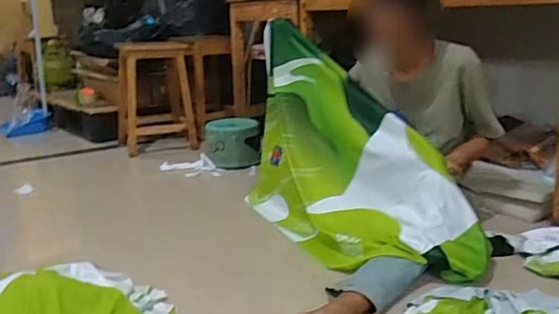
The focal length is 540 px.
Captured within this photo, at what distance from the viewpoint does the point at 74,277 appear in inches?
41.80

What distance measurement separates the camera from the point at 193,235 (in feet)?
7.337

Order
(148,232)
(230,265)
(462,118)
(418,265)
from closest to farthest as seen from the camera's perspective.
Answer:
(418,265)
(462,118)
(230,265)
(148,232)

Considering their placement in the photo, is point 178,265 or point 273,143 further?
point 178,265

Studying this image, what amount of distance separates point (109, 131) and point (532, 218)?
1889mm

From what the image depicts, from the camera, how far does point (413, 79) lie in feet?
4.985

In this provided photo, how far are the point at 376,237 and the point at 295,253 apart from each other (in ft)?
0.793

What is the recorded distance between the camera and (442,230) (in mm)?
1286

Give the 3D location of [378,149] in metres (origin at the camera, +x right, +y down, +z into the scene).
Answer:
(0.271, -0.019, 1.464)

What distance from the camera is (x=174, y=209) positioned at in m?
2.274

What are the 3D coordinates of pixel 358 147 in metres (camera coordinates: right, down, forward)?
(0.220, -0.027, 1.494)

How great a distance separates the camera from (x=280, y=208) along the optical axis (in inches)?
65.65

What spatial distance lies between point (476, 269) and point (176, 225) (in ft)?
4.524

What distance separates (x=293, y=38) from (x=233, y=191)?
697 mm

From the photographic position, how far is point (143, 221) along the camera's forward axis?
2.441 meters

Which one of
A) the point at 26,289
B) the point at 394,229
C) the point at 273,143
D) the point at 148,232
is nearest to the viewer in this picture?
the point at 26,289

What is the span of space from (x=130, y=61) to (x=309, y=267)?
1347 mm

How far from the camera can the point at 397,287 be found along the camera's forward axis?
117.0 cm

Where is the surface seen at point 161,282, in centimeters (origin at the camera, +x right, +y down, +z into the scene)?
(-53.1, 56.6, 240.7)

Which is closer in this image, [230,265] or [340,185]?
[340,185]

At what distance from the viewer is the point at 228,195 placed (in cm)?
211.0

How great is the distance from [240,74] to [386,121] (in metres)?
1.160
